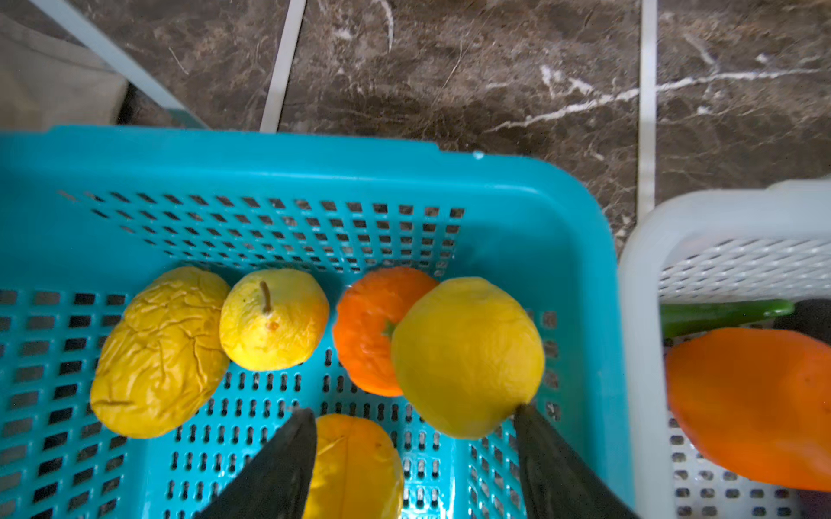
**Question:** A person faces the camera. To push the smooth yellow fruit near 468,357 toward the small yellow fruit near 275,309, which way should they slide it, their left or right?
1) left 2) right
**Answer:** 2

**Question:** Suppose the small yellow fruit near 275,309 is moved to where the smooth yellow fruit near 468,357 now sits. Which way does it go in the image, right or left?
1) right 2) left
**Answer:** 1

